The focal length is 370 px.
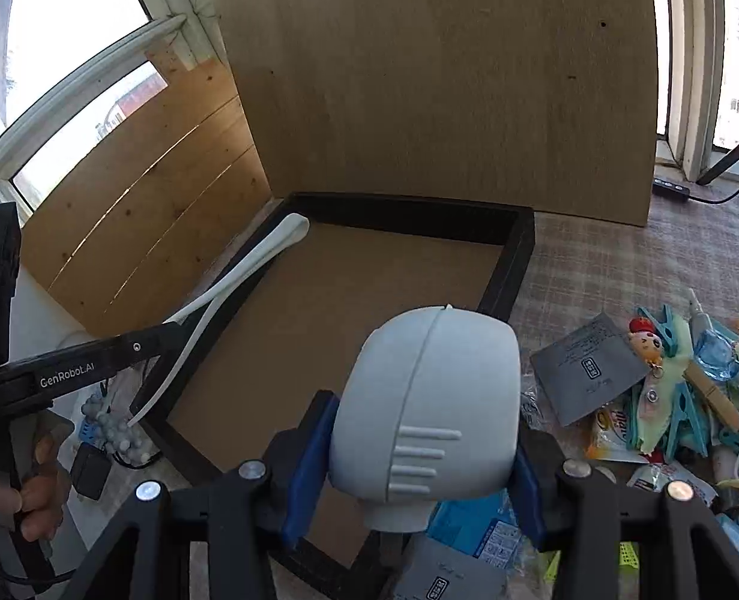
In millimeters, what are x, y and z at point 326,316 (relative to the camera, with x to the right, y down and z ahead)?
(-44, 17, 382)

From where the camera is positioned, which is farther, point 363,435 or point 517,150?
point 517,150

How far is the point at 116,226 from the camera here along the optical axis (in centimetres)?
43.2

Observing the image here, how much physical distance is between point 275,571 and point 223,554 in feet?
0.85

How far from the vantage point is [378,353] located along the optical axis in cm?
9.8

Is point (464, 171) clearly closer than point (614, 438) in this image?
No

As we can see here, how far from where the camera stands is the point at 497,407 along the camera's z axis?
8.6 cm

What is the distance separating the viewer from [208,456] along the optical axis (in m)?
0.33

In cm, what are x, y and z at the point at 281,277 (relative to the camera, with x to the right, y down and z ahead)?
(-11.0, -2.8, 45.3)

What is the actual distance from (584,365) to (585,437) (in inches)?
2.09

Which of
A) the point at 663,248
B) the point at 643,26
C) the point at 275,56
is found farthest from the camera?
the point at 275,56

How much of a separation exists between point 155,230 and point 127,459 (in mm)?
321

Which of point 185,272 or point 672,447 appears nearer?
point 672,447

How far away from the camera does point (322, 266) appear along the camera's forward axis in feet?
1.43

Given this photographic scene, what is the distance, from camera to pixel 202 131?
0.51 meters

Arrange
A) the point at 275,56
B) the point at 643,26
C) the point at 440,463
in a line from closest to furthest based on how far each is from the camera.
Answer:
the point at 440,463 → the point at 643,26 → the point at 275,56

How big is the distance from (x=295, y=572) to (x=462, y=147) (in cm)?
41.7

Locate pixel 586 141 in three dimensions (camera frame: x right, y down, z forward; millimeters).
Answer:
(205, -155, 288)

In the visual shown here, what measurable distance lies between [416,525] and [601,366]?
0.655 feet

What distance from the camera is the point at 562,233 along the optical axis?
0.34 metres

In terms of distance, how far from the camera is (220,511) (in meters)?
0.06

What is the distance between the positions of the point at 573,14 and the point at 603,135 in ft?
0.40

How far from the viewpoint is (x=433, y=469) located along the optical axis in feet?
0.27
